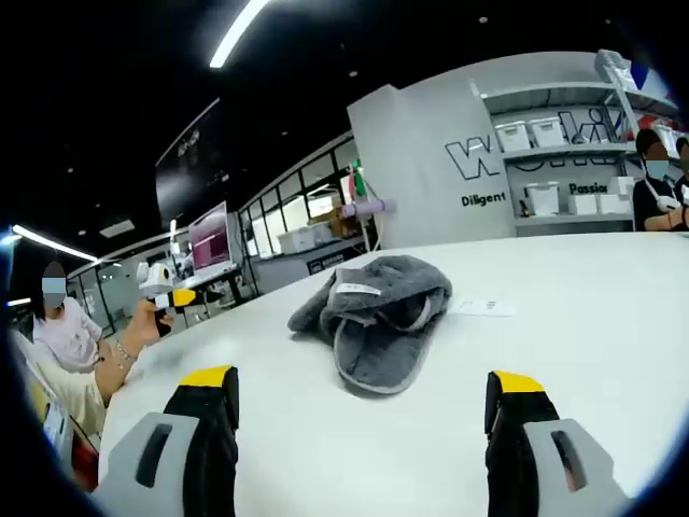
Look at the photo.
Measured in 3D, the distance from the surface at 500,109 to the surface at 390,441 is 2.6 m.
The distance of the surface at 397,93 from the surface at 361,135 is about 0.8 m.
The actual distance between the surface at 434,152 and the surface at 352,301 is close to 2.6 m.
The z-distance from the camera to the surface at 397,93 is 2.2 m.
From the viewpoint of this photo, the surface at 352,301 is 0.3 m away.
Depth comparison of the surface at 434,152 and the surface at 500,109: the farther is the surface at 434,152.
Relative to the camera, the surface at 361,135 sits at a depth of 2.6 m.
